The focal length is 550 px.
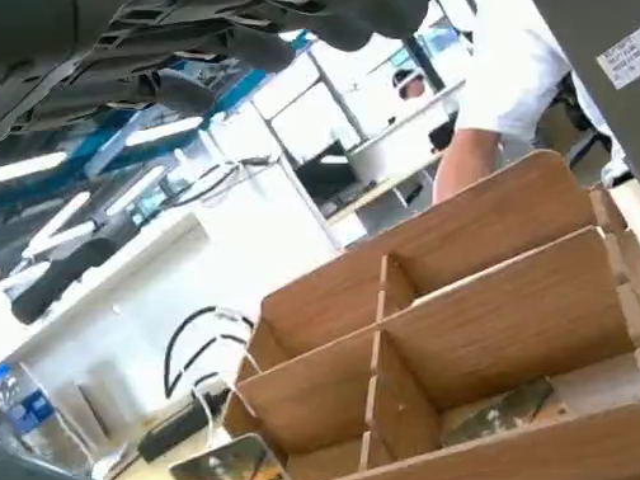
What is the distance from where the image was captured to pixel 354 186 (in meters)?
2.92

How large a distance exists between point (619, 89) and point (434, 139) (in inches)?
86.30

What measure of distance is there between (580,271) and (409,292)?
0.315 ft

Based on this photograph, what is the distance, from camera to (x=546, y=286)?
0.23 meters

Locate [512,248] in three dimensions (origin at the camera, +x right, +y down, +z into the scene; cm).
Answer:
(9.9, 0.5, 28.8)

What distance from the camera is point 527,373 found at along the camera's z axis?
251 millimetres

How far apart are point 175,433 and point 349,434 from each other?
47.0 cm

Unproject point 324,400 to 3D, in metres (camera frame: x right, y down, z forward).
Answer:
(0.002, 0.086, 0.290)

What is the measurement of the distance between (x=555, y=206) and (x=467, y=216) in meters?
0.04

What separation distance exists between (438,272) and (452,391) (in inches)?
2.66

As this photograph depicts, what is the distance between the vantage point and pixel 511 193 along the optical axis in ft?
0.91

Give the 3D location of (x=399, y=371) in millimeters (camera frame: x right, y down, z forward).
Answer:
(37, 61, 255)

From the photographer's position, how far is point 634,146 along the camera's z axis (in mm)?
409

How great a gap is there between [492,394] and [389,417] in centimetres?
6.0

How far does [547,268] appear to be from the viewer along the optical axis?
0.750ft

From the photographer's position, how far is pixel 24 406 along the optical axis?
793mm

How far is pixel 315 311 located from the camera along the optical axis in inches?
13.12

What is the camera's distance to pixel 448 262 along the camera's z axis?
0.30 metres
